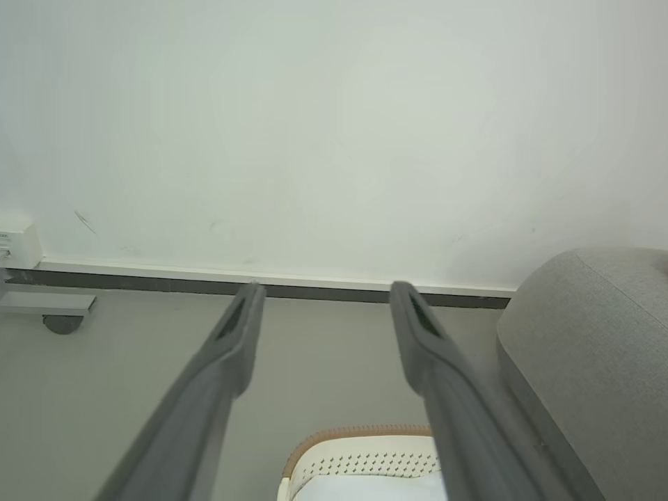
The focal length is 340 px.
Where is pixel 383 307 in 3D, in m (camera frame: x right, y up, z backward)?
(0.132, -0.152, -0.905)

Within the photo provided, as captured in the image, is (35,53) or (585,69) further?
(585,69)

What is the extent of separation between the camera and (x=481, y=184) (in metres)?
0.776

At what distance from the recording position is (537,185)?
0.796 meters

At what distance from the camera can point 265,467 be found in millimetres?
505

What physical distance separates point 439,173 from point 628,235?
0.595m

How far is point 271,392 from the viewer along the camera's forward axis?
0.623 m

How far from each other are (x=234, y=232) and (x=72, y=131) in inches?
13.79

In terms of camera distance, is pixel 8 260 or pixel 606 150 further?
pixel 606 150

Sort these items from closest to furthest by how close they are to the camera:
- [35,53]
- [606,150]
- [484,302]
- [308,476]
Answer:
[308,476]
[35,53]
[606,150]
[484,302]

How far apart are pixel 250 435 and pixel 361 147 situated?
22.50 inches

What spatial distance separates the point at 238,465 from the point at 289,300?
41.8 cm

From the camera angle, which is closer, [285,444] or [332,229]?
[285,444]

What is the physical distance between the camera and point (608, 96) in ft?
2.327

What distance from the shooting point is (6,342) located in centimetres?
59.9

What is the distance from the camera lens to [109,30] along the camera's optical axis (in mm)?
535

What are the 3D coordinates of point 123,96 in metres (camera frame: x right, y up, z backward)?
(-0.371, 0.273, -0.585)

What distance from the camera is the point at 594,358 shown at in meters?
0.498

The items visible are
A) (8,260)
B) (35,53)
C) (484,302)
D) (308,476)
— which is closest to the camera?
(308,476)

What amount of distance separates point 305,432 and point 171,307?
0.419 metres

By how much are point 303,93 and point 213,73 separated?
161mm

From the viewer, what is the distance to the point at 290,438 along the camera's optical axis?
21.66 inches

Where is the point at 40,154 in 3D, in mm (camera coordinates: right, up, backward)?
(-557, 183, -610)
